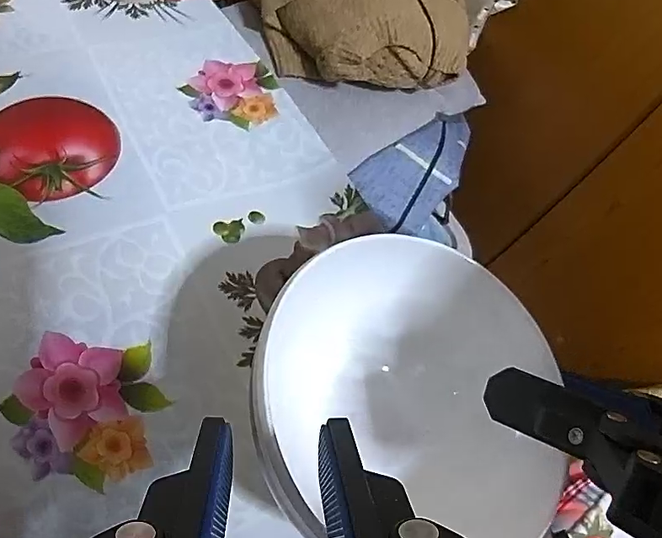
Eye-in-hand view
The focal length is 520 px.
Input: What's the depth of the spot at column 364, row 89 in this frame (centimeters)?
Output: Depth: 57.4cm.
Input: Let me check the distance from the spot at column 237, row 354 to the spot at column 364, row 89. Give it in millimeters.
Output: Roughly 458mm.
